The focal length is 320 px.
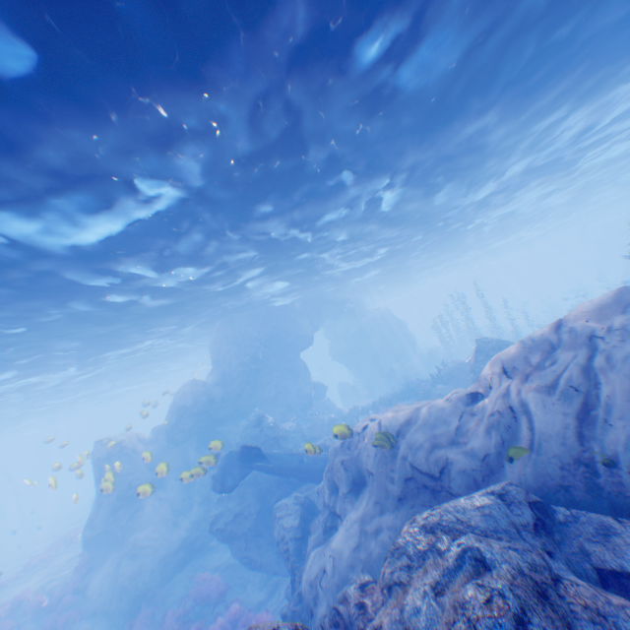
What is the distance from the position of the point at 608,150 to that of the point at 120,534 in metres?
38.6

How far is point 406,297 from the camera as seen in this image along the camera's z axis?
6962 cm

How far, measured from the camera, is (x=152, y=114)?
6.77 metres

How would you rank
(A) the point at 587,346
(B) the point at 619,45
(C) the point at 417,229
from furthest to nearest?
1. (C) the point at 417,229
2. (B) the point at 619,45
3. (A) the point at 587,346

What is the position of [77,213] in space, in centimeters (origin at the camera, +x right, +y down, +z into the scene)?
(-660, -283, 875)

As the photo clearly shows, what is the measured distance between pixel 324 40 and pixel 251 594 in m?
20.1

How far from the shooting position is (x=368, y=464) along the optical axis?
365 inches

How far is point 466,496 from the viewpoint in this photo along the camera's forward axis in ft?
17.6

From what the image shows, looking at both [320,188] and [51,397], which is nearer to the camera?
[320,188]

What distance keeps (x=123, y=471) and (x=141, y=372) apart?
21.3 meters

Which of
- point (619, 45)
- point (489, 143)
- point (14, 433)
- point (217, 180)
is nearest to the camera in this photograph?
point (217, 180)

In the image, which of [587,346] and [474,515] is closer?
[474,515]

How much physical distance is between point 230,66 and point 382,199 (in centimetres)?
1018

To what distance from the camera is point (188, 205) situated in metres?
10.2

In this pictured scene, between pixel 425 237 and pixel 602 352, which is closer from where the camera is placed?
pixel 602 352

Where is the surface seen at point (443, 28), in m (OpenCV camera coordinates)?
(3.00, -6.70, 7.35)

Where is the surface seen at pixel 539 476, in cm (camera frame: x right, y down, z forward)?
(415, 299, 582)

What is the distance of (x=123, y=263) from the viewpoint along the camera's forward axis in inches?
480

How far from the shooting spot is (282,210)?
12.7m

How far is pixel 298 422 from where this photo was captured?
24.3m

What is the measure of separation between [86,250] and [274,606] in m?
15.5

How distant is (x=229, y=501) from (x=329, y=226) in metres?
14.4

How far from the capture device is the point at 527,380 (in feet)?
22.6
